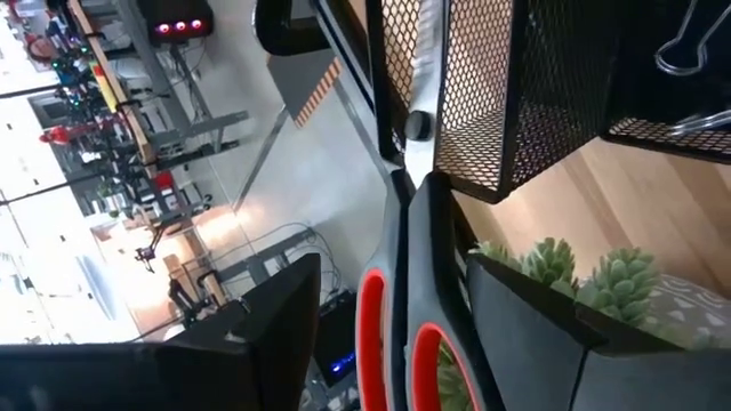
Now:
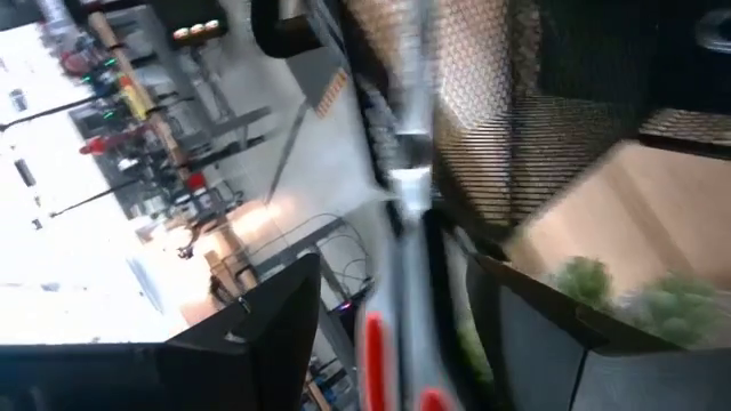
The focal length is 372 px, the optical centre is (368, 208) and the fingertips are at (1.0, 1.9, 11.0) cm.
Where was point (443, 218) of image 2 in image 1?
[447, 181]
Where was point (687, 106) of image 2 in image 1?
[641, 114]
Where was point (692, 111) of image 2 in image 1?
[641, 119]
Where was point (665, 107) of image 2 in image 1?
[621, 114]
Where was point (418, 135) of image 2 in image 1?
[429, 113]
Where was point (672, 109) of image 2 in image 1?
[626, 117]
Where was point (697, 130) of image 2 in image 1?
[645, 132]
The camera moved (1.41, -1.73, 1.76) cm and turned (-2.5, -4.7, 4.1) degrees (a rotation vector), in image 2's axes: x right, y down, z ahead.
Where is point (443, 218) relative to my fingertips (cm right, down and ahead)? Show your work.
Same point in image 1: (447, 181)
Lens distortion: small
Without the rotation = (447, 181) rotated by (2.5, 4.7, -4.1) degrees = (477, 157)
Shift in y = 157 − 218 = -61 px
Pixels from centre = 157 − 208 = -51 px
Depth = (focal length × move down − pixels from centre × move ahead) / shift = (372 × (-1.73) − (-51) × 1.76) / (-61) = (-643.56 − (-89.76)) / (-61) = -553.8 / (-61) = 9.1 cm
Right of the camera = (x − centre x) × depth / focal length = (443 − 368) × 9.1 / 372 = 1.8 cm
Down from the camera = (y − centre y) × depth / focal length = (218 − 208) × 9.1 / 372 = 0.2 cm
Offset = (right, down, depth) − fingertips = (1.8, 0.2, 9.1) − (1.0, 1.9, 11.0) = (0.8, -1.7, -1.9) cm
Would closing now pinch that exact spot? no
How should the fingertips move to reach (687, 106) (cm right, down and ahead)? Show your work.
Same point in image 1: (641, 114)
Lens distortion: small
Without the rotation = (641, 114) rotated by (2.5, 4.7, -4.1) degrees = (687, 67)
Shift in y = 67 − 106 = -39 px
Pixels from centre = 67 − 208 = -141 px
Depth = (focal length × move down − pixels from centre × move ahead) / shift = (372 × (-1.73) − (-141) × 1.76) / (-39) = (-643.56 − (-248.16)) / (-39) = -395.4 / (-39) = 10.1 cm
Right of the camera ≈ 8.8 cm
Down from the camera ≈ -2.8 cm
Offset = (right, down, depth) − fingertips = (8.8, -2.8, 10.1) − (1.0, 1.9, 11.0) = (7.8, -4.7, -0.9) cm
Would closing now pinch that exact spot? no
